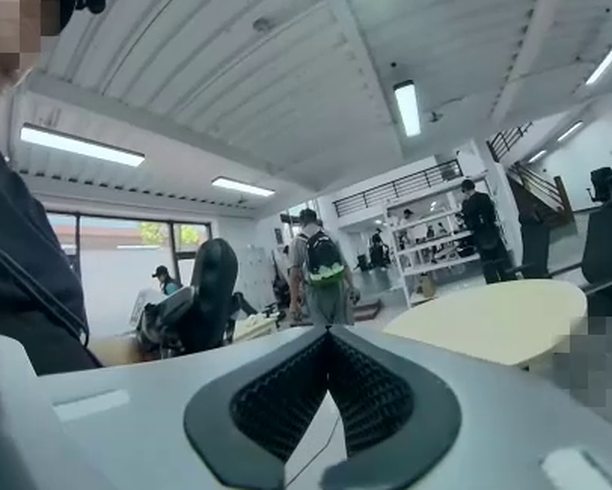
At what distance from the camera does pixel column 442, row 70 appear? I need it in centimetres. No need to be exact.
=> Close to 188 cm.
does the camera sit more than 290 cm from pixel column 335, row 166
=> Yes
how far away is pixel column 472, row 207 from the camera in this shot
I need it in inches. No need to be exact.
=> Close to 103 in.
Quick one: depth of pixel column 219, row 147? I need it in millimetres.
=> Maybe 2640 mm.
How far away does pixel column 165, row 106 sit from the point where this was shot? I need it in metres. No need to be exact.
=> Depth: 1.79 m.
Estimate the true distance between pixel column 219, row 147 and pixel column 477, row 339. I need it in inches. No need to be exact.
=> It comes to 121 in.
